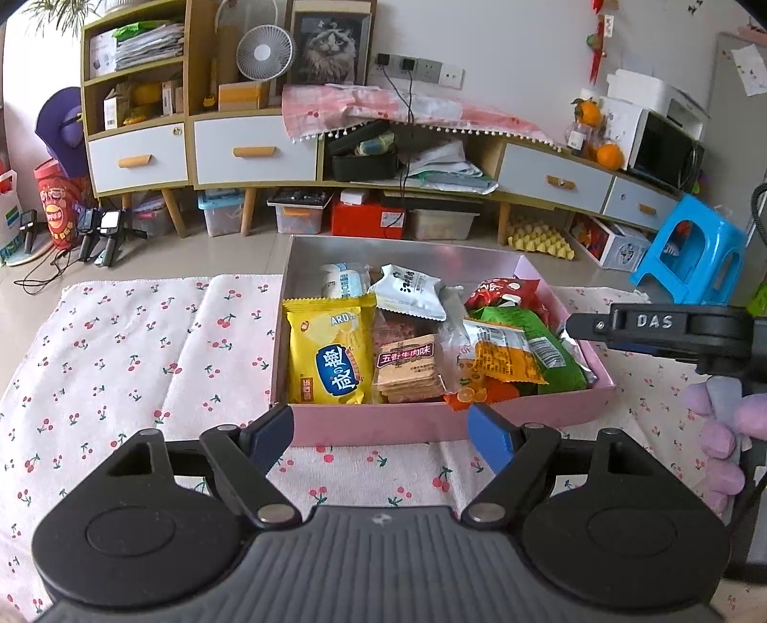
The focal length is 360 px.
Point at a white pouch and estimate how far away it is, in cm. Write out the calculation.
Location: (407, 290)
Opposite edges: (374, 284), (439, 298)
Span in pixels = sqrt((439 - 374)**2 + (298 - 284)**2) = 66 px
Actual span ~ 5.4 cm
Depth = focal length * actual span / span in pixels = 360 * 5.4 / 66 = 29.5 cm
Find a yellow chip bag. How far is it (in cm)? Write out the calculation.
Location: (329, 350)
Opposite edges: (290, 352), (372, 348)
Span in pixels = sqrt((372 - 290)**2 + (352 - 348)**2) = 82 px
Actual span ~ 5.3 cm
Depth = focal length * actual span / span in pixels = 360 * 5.3 / 82 = 23.3 cm
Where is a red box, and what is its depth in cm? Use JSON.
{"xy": [366, 217], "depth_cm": 106.0}
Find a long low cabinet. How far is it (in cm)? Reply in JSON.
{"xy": [253, 154], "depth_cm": 87.1}
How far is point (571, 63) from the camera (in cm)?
95.3
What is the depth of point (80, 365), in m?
0.230
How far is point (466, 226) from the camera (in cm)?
116.4
